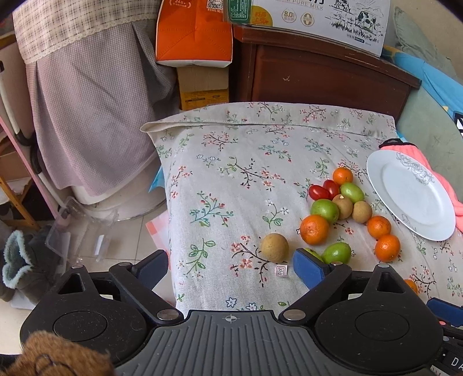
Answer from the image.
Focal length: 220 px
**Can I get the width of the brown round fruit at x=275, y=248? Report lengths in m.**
0.027 m.

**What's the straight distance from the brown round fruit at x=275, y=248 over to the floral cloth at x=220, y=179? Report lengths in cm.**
12.3 cm.

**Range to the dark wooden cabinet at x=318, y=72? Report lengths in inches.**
14.2 in.

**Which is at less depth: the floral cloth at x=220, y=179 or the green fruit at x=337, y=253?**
The green fruit.

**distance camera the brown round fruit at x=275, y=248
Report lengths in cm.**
18.9 cm.

